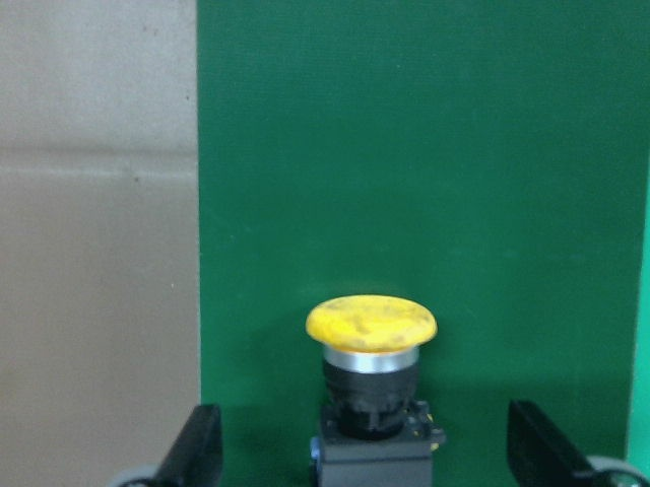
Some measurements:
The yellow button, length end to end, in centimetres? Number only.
4.2
